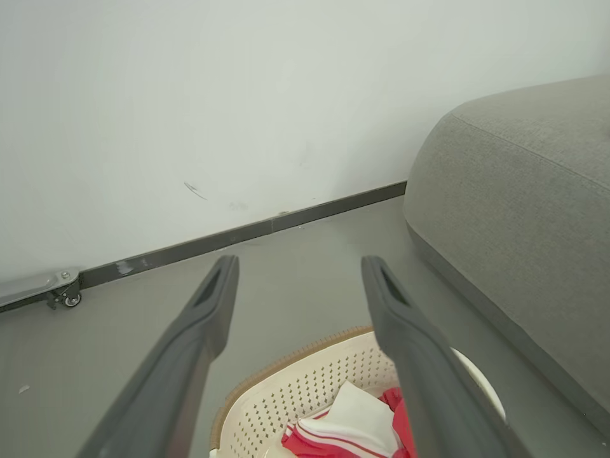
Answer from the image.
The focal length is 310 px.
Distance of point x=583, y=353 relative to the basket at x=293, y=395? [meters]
0.381 meters
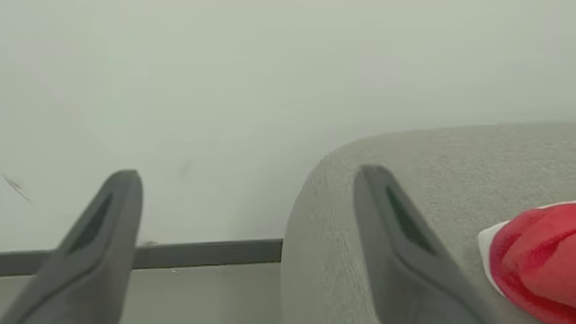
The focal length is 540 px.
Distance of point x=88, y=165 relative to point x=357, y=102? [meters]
0.421 meters
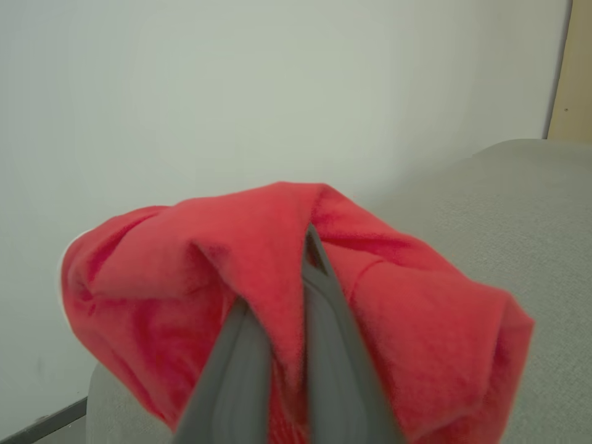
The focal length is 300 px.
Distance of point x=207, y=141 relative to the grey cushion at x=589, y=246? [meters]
0.616 meters
